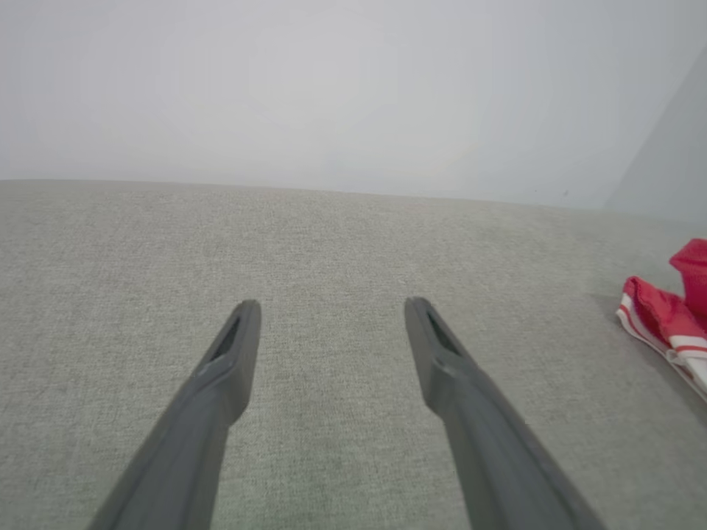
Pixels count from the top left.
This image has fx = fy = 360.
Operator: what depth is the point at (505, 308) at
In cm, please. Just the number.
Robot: 26
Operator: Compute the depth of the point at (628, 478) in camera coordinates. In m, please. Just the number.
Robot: 0.18
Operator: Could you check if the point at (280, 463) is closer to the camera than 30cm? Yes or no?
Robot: yes
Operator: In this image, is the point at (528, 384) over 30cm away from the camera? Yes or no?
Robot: no
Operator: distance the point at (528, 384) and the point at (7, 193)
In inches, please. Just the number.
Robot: 17
